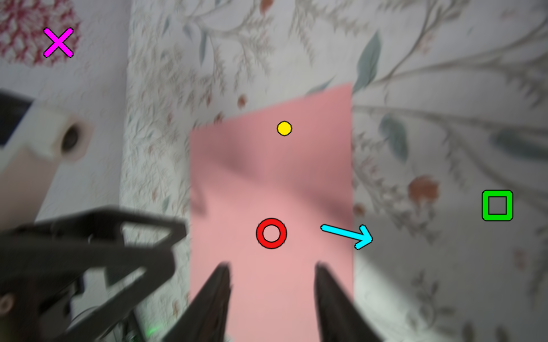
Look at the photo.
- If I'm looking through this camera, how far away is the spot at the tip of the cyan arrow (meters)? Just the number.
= 0.103
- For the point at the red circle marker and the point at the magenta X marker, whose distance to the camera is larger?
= point at the magenta X marker
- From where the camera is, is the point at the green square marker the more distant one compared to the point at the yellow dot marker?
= No.
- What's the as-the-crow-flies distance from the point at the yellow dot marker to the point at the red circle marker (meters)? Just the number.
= 0.077
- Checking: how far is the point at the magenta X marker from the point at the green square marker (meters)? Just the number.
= 0.680
